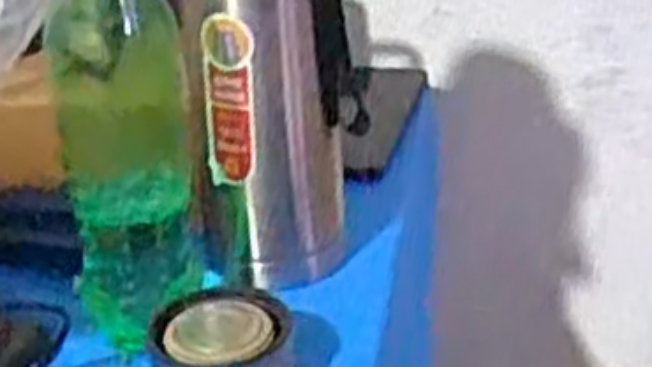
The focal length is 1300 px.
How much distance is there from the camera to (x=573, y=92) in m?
0.961

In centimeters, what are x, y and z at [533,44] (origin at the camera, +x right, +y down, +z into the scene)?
(15.0, -10.0, 94.5)

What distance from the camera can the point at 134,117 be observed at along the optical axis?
2.330ft

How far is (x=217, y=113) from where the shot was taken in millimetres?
658

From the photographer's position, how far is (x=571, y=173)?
3.291 feet

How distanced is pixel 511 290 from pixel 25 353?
1.738 feet

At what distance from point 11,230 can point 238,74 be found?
16.8 cm

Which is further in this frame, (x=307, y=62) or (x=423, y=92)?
(x=423, y=92)

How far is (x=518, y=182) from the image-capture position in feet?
3.319

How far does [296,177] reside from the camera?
2.231ft

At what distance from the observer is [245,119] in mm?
653

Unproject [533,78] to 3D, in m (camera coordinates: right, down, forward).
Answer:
(0.152, -0.077, 0.957)

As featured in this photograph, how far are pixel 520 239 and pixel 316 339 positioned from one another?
44.2 centimetres

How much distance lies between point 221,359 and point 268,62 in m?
0.151

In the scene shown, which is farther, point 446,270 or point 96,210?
point 446,270

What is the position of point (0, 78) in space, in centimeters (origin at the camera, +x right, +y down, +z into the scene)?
(-18.4, -5.9, 72.6)

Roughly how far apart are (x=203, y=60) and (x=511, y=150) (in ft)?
1.326

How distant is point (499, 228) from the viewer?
1035mm

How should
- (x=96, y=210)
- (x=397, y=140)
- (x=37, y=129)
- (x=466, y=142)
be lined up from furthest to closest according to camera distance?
(x=466, y=142) > (x=397, y=140) > (x=37, y=129) > (x=96, y=210)

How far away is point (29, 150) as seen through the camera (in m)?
0.723

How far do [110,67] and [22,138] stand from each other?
0.239 ft

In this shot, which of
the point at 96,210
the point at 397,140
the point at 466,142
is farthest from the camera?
the point at 466,142

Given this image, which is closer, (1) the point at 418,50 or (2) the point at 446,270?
(1) the point at 418,50
